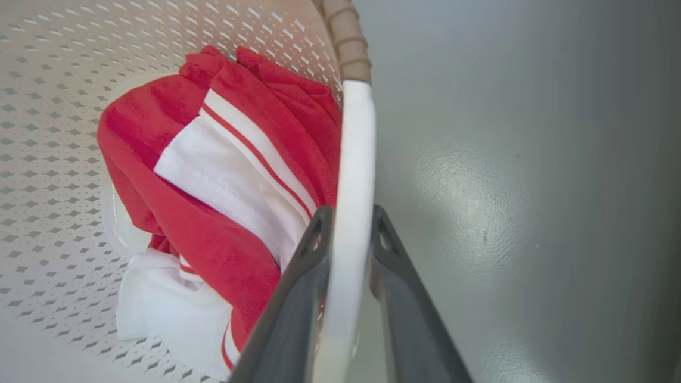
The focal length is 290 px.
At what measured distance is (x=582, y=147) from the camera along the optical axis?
23.0 cm

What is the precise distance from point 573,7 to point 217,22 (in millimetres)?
272

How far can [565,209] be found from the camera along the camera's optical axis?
23.4 cm

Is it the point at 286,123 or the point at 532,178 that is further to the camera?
the point at 532,178

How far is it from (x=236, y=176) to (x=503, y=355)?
0.860ft

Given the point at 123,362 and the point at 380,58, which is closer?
the point at 123,362

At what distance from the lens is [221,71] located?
17.2 centimetres

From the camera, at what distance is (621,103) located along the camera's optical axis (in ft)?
0.726

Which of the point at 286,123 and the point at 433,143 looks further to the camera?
the point at 433,143

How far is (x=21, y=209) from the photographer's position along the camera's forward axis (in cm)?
19.0

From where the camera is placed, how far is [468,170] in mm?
251

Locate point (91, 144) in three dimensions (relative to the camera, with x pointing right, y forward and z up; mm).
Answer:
(-198, 224, 37)

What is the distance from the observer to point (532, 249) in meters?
0.241

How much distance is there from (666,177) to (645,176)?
0.015 metres

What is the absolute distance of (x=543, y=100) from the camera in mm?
235

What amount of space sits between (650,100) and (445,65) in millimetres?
160

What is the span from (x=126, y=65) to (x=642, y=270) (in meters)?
0.420

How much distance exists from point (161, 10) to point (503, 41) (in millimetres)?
253

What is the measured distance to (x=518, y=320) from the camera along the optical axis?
0.804 feet

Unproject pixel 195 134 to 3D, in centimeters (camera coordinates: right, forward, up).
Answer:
(-8.4, 16.6, 3.3)

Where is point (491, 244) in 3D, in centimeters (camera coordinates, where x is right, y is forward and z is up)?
(13.0, 24.9, -4.6)
